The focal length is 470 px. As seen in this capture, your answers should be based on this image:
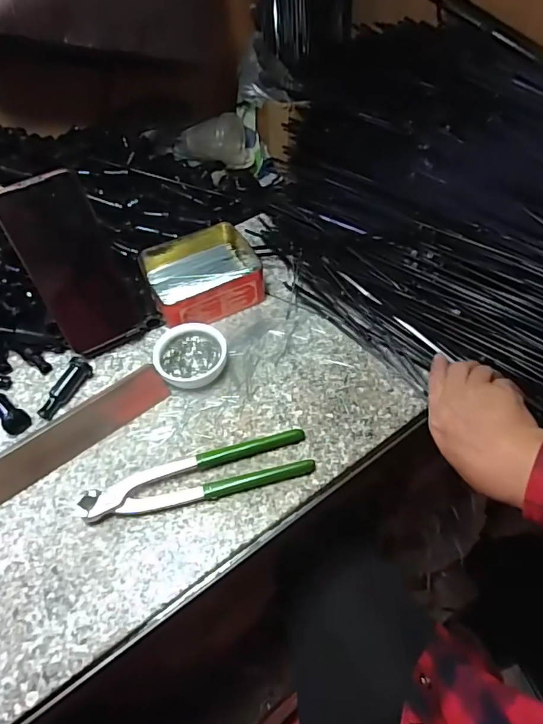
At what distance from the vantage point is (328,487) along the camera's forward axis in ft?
1.356

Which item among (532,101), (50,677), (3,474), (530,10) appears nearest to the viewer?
(50,677)

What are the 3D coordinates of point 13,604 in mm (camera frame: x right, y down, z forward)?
(-200, 188, 365)

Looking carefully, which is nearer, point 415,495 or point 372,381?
point 372,381

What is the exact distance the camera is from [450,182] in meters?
0.501

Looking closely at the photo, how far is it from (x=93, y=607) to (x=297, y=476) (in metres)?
0.189

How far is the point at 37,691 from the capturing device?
330 mm

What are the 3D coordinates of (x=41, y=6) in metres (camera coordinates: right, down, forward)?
(-0.233, -0.360, 0.478)

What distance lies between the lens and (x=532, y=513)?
323 millimetres

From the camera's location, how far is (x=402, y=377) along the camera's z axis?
477mm

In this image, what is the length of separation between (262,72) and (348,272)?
0.327m

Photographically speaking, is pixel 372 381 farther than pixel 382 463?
No

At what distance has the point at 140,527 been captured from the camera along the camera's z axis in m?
0.397

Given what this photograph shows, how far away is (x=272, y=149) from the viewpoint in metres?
0.727

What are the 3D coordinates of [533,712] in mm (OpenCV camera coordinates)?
(160, 214, 287)

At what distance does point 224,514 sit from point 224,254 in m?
0.323

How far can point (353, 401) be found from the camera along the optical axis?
46.2 centimetres

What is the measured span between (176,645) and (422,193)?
0.906 metres

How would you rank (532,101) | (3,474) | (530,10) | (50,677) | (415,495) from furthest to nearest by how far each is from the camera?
1. (415,495)
2. (530,10)
3. (532,101)
4. (3,474)
5. (50,677)

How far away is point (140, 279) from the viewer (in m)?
0.529

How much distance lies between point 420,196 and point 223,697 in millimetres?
943

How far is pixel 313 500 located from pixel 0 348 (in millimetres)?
360

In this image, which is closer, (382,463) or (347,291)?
(347,291)
